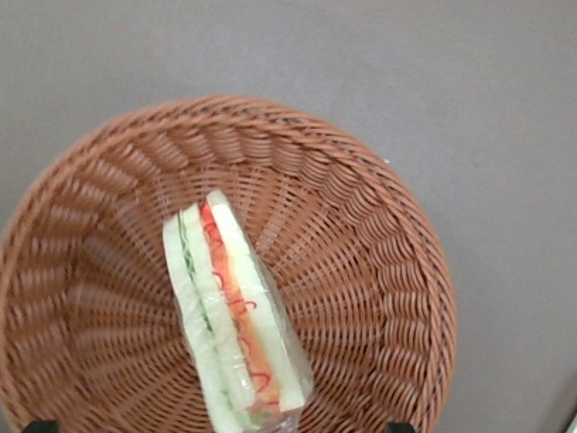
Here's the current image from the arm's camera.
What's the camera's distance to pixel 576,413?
approximately 0.40 m
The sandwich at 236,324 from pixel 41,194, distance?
approximately 0.14 m
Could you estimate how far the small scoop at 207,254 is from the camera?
There isn't a small scoop in this view.
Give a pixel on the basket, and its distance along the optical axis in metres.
67,276, 0.36 m
